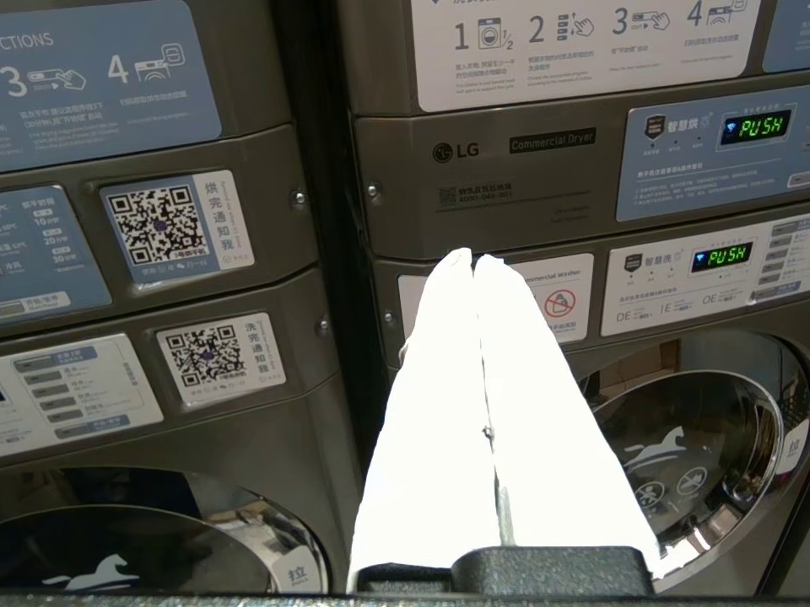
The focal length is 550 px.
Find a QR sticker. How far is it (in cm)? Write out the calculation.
Pixel: (157, 217)
Edge pixels: (121, 232), (199, 217)
Span in pixels = √((199 - 121)² + (232 - 217)²) = 79 px
True span ≈ 6.1 cm
Distance from the camera = focal length · true span / span in pixels = 550 · 6.1 / 79 = 42.5 cm
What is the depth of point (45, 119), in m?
0.38
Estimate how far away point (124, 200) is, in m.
0.42
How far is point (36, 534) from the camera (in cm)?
59.9
